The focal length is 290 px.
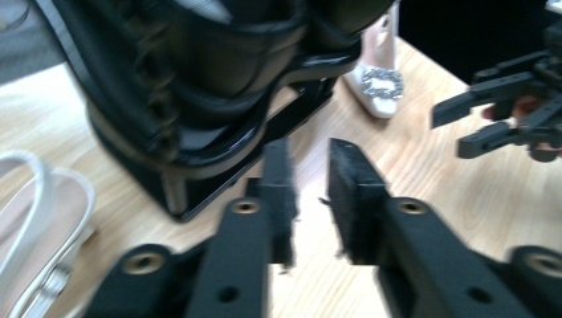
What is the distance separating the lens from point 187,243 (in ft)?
0.85

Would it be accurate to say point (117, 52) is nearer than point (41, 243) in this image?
Yes

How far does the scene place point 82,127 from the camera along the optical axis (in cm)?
29.7

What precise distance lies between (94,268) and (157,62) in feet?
0.63

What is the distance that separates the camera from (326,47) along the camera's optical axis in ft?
0.88

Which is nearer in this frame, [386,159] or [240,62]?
[240,62]

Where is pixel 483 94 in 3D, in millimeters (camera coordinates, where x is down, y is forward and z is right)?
(-60, 266, 188)

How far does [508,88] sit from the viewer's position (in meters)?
0.26

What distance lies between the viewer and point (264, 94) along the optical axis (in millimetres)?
218

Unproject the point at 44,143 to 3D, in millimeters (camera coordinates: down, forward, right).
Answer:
(-15, 279, -231)

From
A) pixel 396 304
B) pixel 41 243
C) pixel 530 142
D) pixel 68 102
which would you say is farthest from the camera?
pixel 68 102

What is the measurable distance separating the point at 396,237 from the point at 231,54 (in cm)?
11.9

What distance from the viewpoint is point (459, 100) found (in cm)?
27.4

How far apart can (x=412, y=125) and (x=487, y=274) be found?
1.325 ft

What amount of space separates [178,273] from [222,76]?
12.0 cm

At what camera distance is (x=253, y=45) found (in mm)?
145

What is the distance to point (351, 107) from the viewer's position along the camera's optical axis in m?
0.41

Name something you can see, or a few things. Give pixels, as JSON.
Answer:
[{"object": "white strappy sandal", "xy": [40, 219]}]
